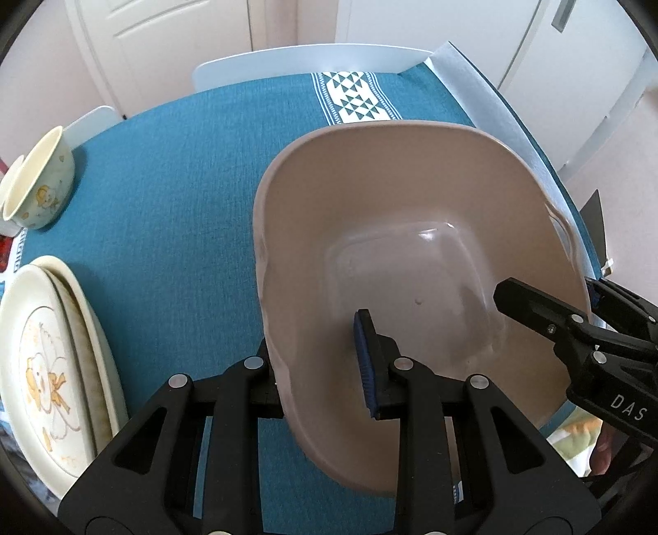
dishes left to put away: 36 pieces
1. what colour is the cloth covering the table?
it's a teal blue.
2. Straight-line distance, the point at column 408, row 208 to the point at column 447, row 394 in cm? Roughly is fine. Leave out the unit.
11
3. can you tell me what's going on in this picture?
a black gripper is reaching over a cloth-covered table that holds a big plastic basin, with some plates and cups off to the left.
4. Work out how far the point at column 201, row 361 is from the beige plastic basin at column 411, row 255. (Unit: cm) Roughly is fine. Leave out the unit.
15
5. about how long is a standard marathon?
a marathon is about 42.2 kilometres long.
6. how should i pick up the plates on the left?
grip them firmly by the rim and lift gently, since they could chip or break if dropped.
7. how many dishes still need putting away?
36 pieces
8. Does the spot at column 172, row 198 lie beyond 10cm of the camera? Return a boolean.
true
